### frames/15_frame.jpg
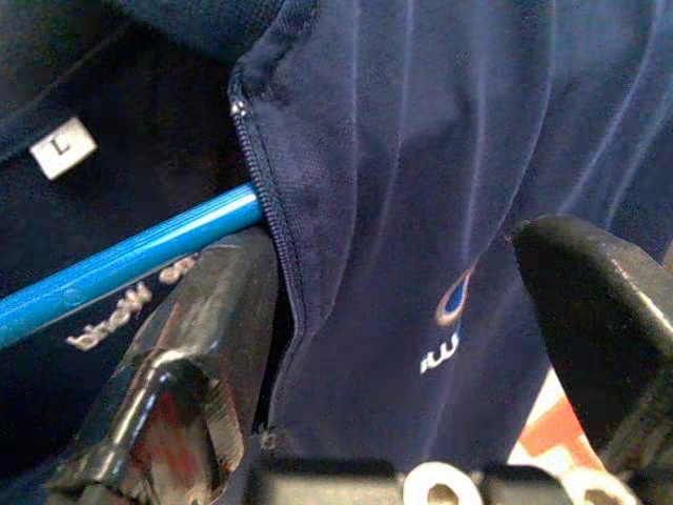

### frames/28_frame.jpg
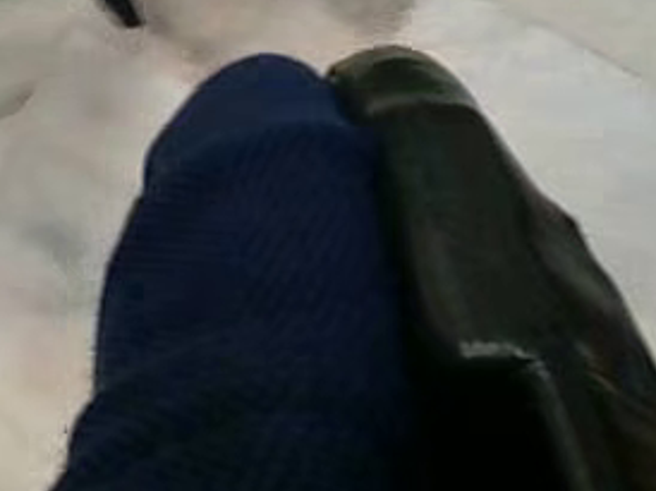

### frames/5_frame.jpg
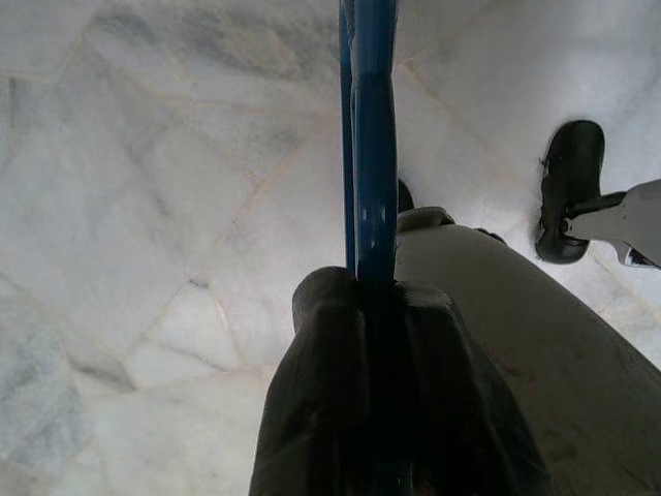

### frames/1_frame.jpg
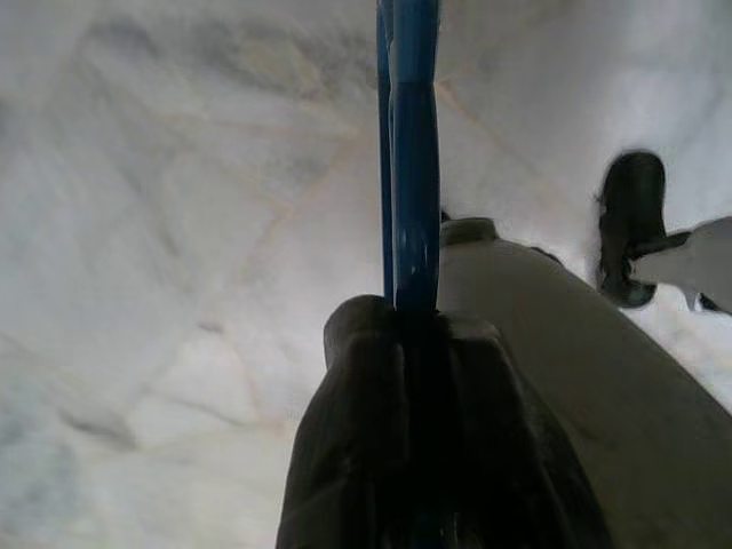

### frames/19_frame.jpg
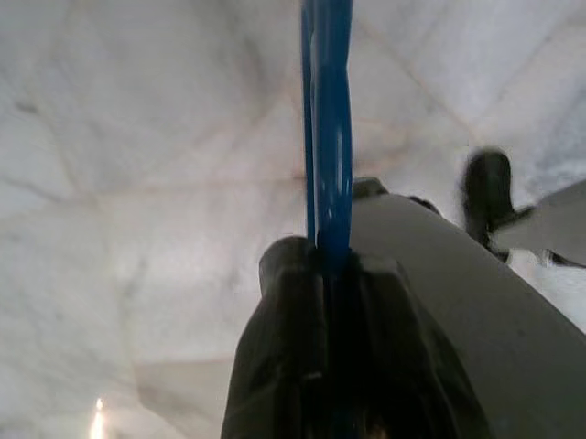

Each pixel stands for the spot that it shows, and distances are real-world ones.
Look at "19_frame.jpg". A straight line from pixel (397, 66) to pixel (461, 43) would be 10.1 centimetres long.
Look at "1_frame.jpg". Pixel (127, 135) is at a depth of 57.1 centimetres.
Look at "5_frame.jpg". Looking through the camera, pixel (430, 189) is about 56.9 centimetres away.
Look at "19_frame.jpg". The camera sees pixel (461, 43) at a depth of 54.3 centimetres.
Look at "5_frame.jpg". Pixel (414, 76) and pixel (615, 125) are 27.2 centimetres apart.
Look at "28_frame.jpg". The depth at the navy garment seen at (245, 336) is 6.2 centimetres.
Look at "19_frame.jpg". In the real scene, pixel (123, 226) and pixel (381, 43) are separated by 51.1 centimetres, point to point.
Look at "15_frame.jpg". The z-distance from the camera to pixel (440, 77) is 10.9 centimetres.
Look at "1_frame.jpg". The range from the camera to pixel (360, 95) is 52.9 centimetres.
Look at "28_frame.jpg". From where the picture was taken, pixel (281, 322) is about 6.2 centimetres away.
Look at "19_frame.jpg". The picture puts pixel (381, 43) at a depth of 53.9 centimetres.
